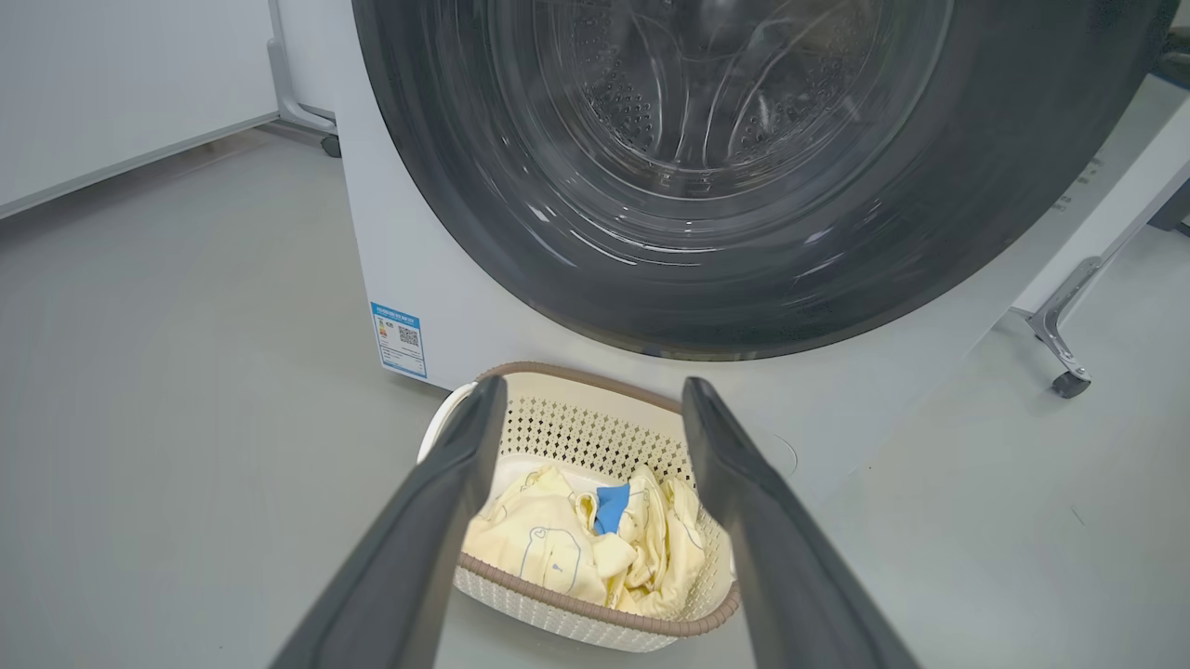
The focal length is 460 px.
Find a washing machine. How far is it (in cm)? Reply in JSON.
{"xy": [720, 191], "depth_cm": 38.6}
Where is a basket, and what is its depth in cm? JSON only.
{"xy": [592, 426], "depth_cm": 54.2}
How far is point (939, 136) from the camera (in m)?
0.273
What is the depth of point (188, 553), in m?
0.439
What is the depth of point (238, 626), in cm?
40.1
